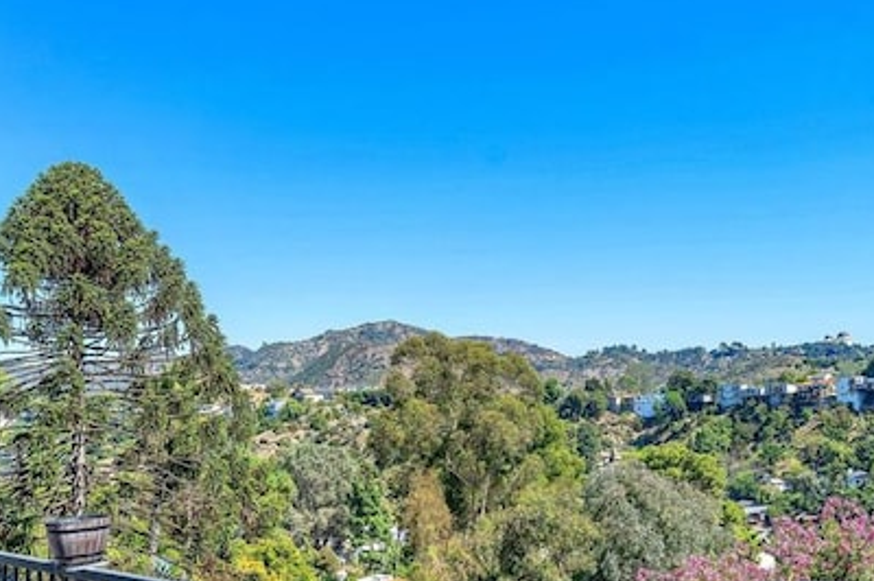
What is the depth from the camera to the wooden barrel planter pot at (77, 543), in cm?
259.2
